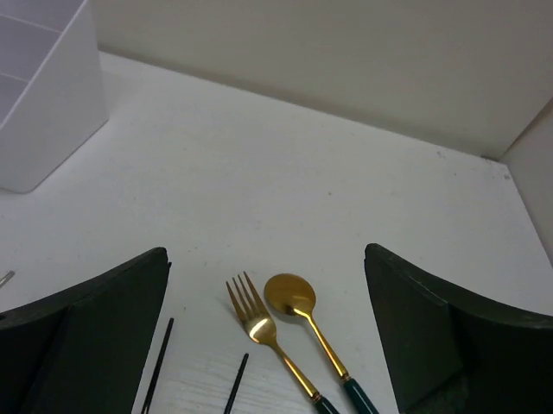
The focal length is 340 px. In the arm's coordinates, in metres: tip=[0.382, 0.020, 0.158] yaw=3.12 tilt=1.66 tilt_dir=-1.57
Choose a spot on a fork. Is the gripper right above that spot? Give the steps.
Fork: pixel (257, 323)
Spot straight below the gripper: (235, 369)
Offset right in the image ≈ 0.014 m
Offset up in the image ≈ 0.033 m
Image right, in the arm's axes = (cos(yaw), sin(yaw)) = (cos(3.12), sin(3.12)) = (-1.000, 0.022)
Image up, in the arm's axes = (-sin(yaw), cos(yaw)) = (-0.022, -1.000)
Move = offset right × image right + offset up × image up = 0.014 × (-1.000, 0.022) + 0.033 × (-0.022, -1.000) = (-0.015, -0.033) m
Goal = tip + move = (0.382, 0.020) + (-0.015, -0.033) = (0.367, -0.013) m
Length of the move = √((-0.015)² + (-0.033)²) = 0.036 m
Lined up (within 0.02 m)? 0.036 ≥ 0.02, so no
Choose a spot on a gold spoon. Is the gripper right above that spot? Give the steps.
Gold spoon: pixel (289, 292)
Spot straight below the gripper: (235, 369)
Offset right in the image ≈ 0.040 m
Offset up in the image ≈ 0.062 m
Image right, in the arm's axes = (cos(yaw), sin(yaw)) = (cos(3.12), sin(3.12)) = (-1.000, 0.022)
Image up, in the arm's axes = (-sin(yaw), cos(yaw)) = (-0.022, -1.000)
Move = offset right × image right + offset up × image up = 0.040 × (-1.000, 0.022) + 0.062 × (-0.022, -1.000) = (-0.041, -0.061) m
Goal = tip + move = (0.382, 0.020) + (-0.041, -0.061) = (0.341, -0.041) m
Length of the move = √((-0.041)² + (-0.061)²) = 0.073 m
Lined up (within 0.02 m)? 0.073 ≥ 0.02, so no
